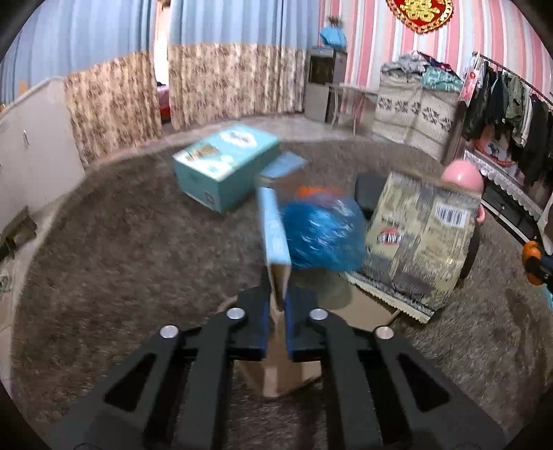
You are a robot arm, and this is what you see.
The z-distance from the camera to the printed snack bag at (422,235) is 145 millimeters.
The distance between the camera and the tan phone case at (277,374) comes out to 104 millimeters.
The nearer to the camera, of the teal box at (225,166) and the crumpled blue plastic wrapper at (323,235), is the crumpled blue plastic wrapper.
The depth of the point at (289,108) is 2606 millimeters.
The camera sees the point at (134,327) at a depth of 113 millimeters.
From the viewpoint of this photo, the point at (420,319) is 121 millimeters away.
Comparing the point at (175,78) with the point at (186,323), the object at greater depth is the point at (175,78).
